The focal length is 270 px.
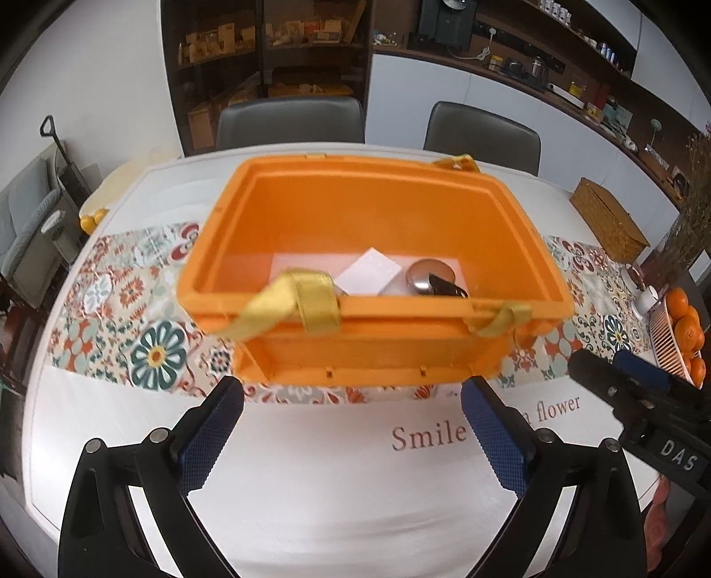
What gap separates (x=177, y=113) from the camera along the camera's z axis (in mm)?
811

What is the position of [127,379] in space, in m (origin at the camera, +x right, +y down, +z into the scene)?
(-0.280, 0.096, 0.245)

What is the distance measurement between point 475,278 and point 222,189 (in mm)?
477

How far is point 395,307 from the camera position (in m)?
0.155

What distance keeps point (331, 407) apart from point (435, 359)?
0.113 m

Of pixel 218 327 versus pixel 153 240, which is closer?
pixel 218 327

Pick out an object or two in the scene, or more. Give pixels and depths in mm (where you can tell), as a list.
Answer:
- orange plastic bin [373,342]
- white box [368,277]: 315 mm

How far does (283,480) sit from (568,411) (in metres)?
0.355

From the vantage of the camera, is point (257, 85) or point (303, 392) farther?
point (257, 85)

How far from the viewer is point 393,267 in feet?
1.074

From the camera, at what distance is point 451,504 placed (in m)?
0.204

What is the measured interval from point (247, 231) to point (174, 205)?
1.128 feet

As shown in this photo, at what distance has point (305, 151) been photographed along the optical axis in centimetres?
56.0

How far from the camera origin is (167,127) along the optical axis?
1054 millimetres

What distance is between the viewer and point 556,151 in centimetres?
95.9

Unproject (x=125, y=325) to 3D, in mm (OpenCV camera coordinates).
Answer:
(-318, 33, 285)

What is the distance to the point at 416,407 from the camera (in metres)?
0.264
